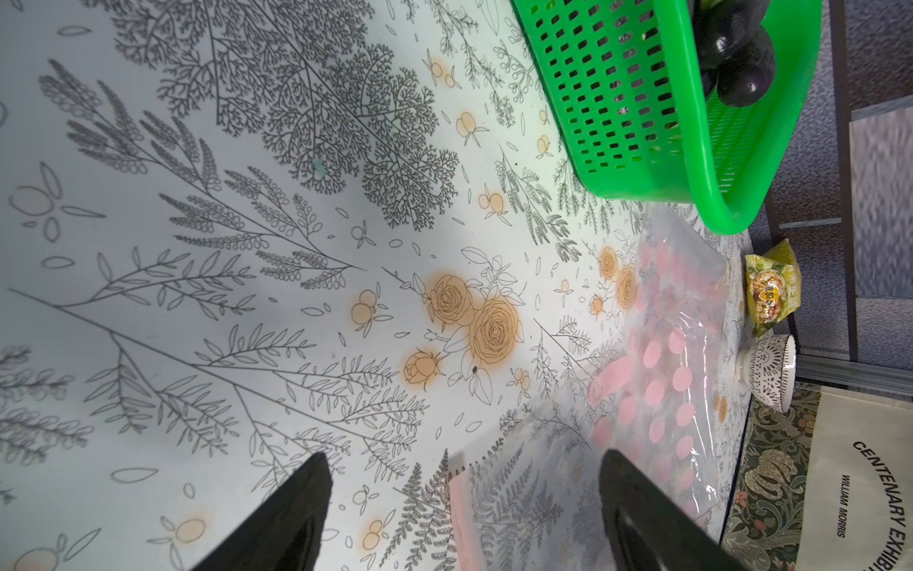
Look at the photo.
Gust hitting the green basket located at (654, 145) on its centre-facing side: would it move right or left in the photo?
right
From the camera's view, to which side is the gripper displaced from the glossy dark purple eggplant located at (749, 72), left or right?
left
